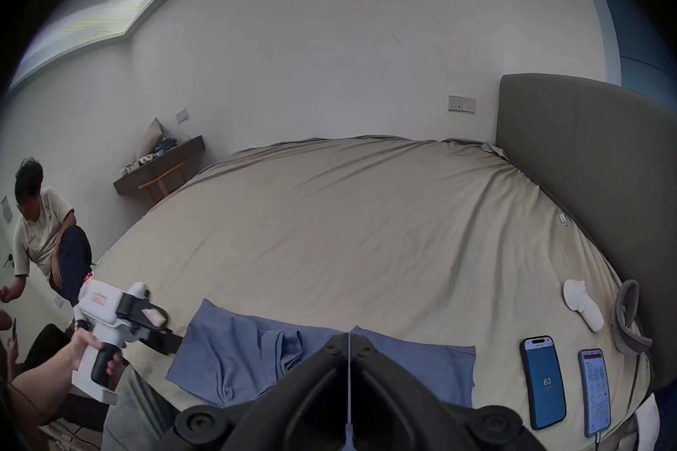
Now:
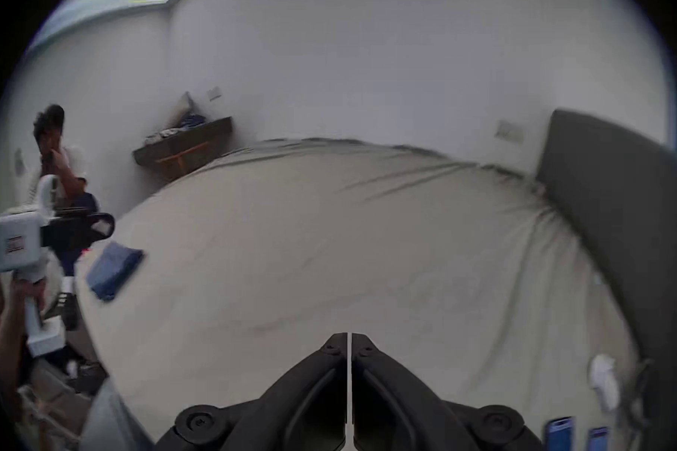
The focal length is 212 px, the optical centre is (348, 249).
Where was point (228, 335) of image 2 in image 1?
[223, 303]
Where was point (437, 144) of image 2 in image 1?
[396, 128]
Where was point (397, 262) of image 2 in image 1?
[357, 226]
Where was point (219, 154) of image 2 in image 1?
[196, 171]
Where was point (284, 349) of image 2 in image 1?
[268, 303]
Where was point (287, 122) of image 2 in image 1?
[255, 131]
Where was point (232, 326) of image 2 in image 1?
[226, 296]
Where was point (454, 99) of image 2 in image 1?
[404, 83]
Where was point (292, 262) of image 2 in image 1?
[270, 241]
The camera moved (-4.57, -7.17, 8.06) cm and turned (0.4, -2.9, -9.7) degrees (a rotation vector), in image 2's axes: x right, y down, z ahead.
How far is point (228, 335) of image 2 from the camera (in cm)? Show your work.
In image 1: (223, 303)
Lens distortion: too large to triangulate
Depth by eye ≈ 28.8 cm
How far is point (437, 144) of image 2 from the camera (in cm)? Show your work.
In image 1: (396, 128)
Lens distortion: too large to triangulate
Depth by eye ≈ 109.3 cm
